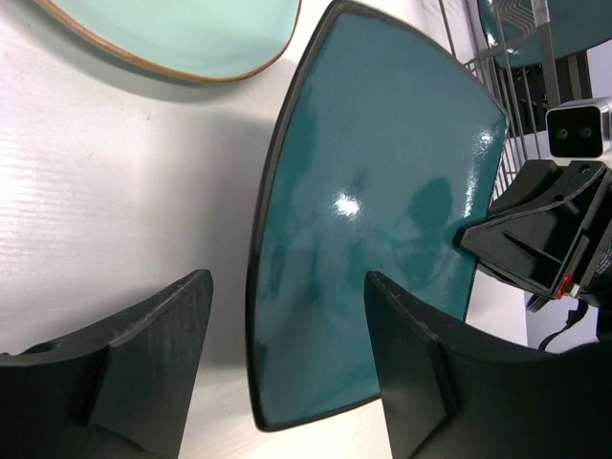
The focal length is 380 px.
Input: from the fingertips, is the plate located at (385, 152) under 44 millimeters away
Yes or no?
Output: No.
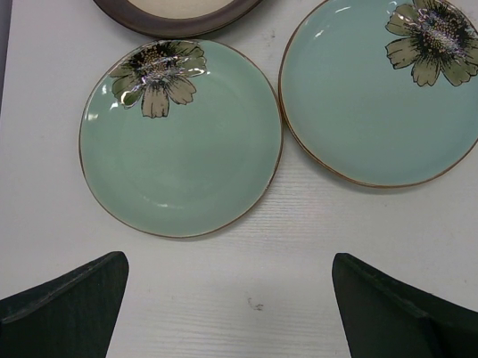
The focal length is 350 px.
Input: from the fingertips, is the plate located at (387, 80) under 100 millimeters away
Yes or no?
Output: No.
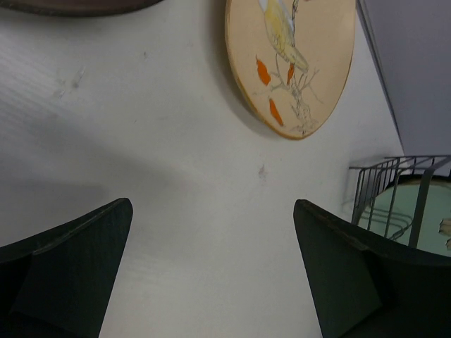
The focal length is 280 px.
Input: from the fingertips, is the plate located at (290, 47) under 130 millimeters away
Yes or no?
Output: No.
